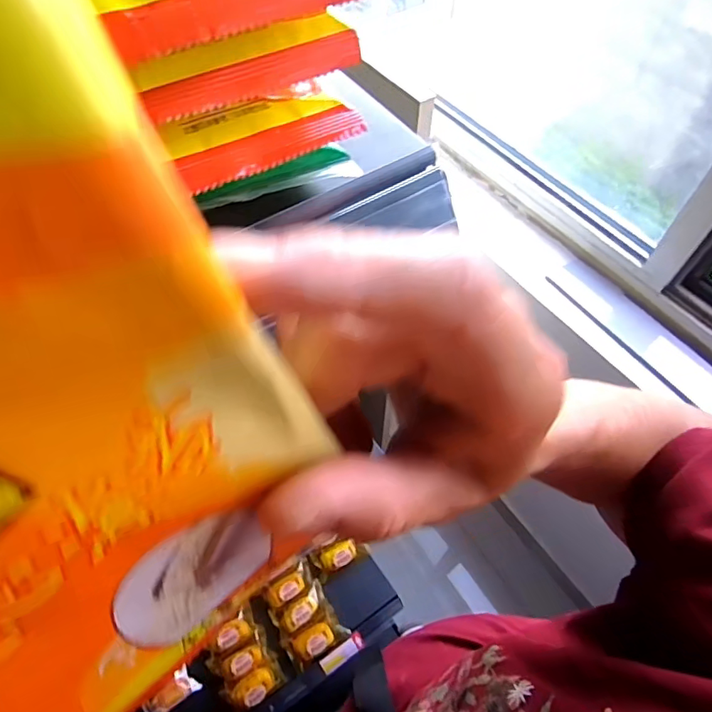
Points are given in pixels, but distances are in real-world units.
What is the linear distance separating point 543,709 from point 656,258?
0.822 m

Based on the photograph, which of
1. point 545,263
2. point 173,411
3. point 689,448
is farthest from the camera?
point 545,263

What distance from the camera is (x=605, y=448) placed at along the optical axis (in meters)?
0.277

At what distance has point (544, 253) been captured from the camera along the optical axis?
1.066 meters

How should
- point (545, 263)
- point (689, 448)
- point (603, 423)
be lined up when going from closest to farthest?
point (603, 423) → point (689, 448) → point (545, 263)

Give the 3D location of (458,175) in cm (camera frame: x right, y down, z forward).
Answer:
(23.7, -41.5, 117.6)

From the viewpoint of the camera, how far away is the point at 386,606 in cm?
103.1

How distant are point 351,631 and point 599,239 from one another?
91.7cm

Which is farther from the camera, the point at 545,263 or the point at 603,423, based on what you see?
the point at 545,263

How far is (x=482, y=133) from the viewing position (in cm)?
110.1

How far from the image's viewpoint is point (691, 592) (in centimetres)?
24.7

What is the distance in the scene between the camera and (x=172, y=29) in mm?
143

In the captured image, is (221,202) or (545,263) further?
(545,263)

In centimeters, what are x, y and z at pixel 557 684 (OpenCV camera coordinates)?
(11.9, 19.3, 29.2)

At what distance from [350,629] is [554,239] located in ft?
2.958

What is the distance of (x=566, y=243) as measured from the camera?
3.372ft

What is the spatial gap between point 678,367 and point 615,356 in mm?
138

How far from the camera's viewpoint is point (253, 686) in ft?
2.991

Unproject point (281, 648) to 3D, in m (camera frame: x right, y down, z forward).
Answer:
(-0.146, 0.573, 0.965)

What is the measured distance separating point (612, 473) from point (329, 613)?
851 mm

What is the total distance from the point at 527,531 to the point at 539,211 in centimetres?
88.8

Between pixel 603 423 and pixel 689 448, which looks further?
pixel 689 448

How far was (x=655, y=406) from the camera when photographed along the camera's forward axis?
31.0cm
